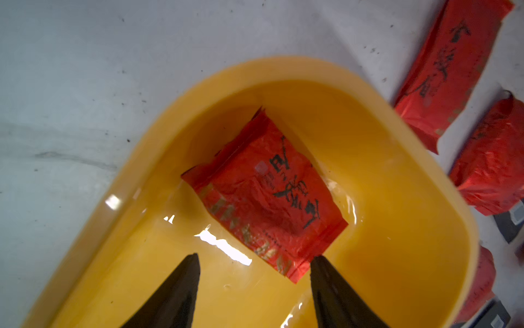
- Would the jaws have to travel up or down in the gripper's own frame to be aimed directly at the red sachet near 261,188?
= up
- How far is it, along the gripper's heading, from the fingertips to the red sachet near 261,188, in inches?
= 0.7
